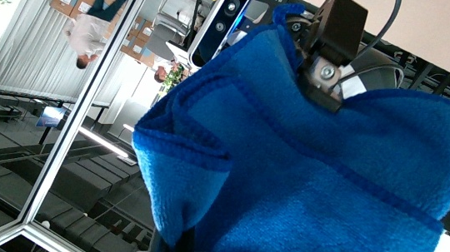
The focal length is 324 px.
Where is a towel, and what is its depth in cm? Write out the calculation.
Position in the image: (302, 194)
Opposite edges: (169, 92), (442, 232)
Size in pixels = √((442 − 169)² + (232 − 92)²) = 307 px
Real size ≈ 14.5 cm
Distance from the camera = focal length × real size ÷ size in pixels = 324 × 14.5 ÷ 307 = 15.3 cm
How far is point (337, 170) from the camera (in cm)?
16.3
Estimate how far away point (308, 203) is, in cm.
15.3
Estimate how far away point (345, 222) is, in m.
0.15
